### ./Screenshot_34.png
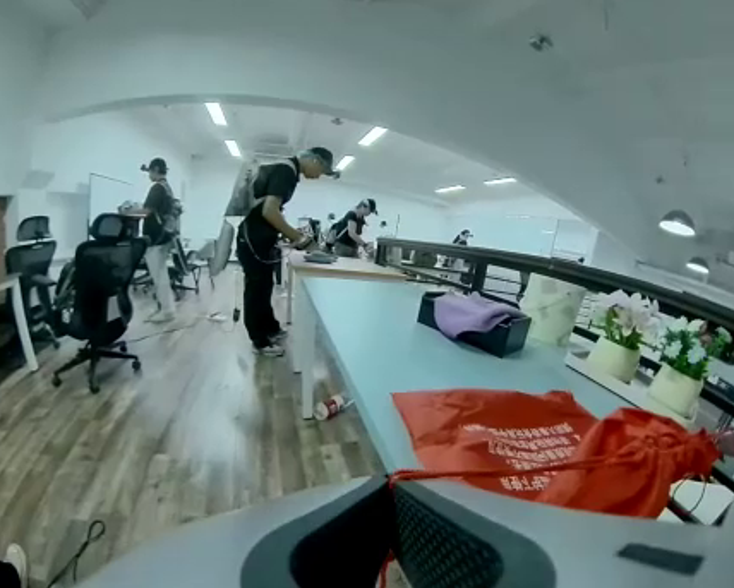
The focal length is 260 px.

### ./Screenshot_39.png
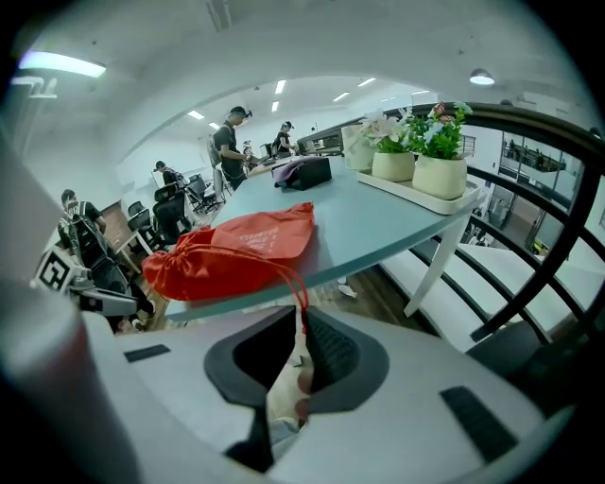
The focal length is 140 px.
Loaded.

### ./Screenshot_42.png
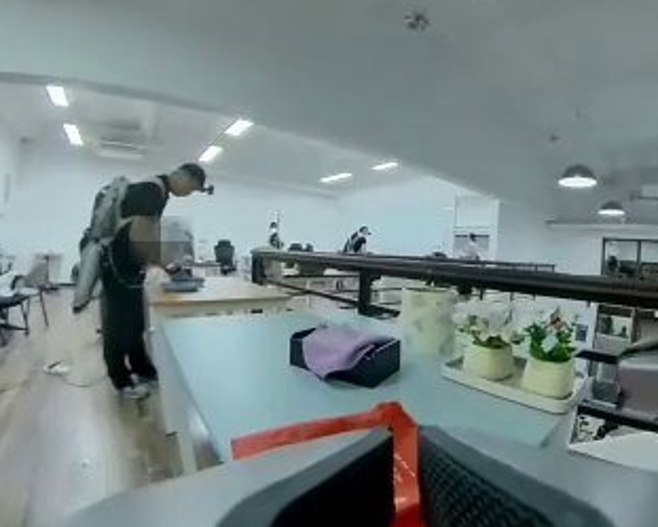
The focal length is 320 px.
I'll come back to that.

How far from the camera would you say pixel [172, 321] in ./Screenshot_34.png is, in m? approx. 2.42 m
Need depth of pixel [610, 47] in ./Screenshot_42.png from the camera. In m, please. approx. 2.11 m
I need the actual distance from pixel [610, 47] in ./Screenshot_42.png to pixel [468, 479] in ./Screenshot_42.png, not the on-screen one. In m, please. approx. 4.15 m
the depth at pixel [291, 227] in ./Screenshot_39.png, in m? approx. 0.24 m
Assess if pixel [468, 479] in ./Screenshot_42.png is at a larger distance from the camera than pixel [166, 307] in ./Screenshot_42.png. nope
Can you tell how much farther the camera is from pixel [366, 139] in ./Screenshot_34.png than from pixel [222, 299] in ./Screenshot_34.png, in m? approx. 1.01 m
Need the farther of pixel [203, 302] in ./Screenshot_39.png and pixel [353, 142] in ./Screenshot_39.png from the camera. pixel [353, 142] in ./Screenshot_39.png
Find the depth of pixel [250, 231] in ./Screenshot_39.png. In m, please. approx. 0.26 m
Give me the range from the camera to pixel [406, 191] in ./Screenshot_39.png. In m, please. approx. 0.26 m
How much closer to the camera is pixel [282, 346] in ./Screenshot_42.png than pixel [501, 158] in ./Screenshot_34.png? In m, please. 1.76 m
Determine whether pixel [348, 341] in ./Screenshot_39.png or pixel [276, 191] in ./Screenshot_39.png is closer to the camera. pixel [348, 341] in ./Screenshot_39.png
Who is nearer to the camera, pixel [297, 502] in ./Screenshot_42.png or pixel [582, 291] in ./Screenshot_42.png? pixel [297, 502] in ./Screenshot_42.png
